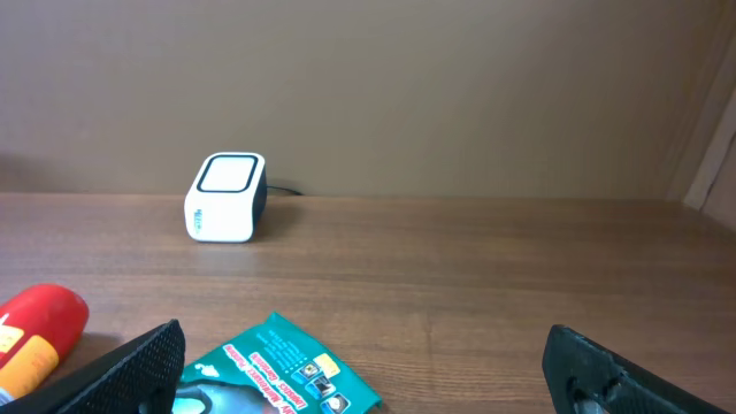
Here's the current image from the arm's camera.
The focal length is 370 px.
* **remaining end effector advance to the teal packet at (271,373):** 132 mm
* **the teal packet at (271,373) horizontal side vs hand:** Left
